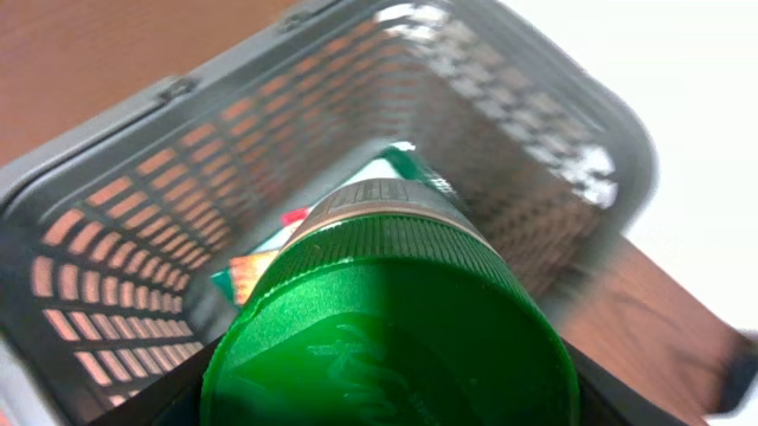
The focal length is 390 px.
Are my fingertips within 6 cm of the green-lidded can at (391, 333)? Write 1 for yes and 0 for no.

1

